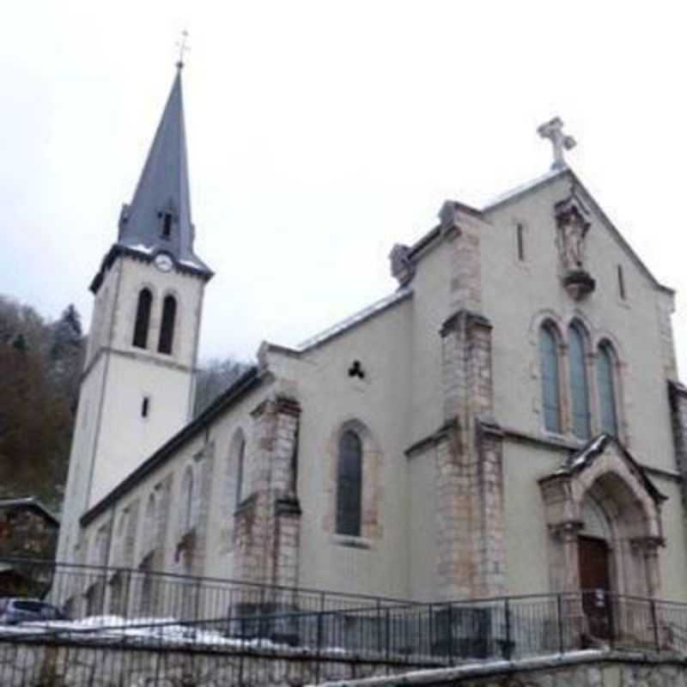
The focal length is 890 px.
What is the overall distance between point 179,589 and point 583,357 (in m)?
12.3

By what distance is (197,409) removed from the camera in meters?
62.9

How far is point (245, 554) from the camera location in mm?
18859

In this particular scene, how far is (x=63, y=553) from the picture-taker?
42875 mm

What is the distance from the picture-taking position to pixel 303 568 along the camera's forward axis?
1934cm

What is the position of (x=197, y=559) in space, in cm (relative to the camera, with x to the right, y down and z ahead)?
(-394, 584, 2420)

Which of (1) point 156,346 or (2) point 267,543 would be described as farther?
(1) point 156,346

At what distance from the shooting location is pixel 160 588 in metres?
26.6

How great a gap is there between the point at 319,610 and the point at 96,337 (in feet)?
101

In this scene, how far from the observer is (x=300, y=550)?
19.4 m

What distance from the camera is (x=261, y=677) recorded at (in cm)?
1379

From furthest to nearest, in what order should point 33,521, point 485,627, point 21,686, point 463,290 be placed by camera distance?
point 33,521 > point 463,290 > point 485,627 > point 21,686

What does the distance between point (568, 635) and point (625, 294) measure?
33.9 feet

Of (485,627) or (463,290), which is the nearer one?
(485,627)

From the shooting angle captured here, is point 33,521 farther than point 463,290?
Yes

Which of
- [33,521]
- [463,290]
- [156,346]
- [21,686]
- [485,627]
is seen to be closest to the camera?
[21,686]

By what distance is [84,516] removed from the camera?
4012 cm

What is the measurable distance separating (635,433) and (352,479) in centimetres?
772

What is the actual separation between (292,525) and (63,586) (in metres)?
23.5

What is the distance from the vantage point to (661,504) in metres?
22.0

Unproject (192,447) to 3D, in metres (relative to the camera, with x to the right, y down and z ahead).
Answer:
(-4.59, 3.18, 27.23)

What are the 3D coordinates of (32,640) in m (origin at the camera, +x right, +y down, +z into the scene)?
(-4.41, 4.21, 12.68)

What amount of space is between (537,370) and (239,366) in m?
56.2
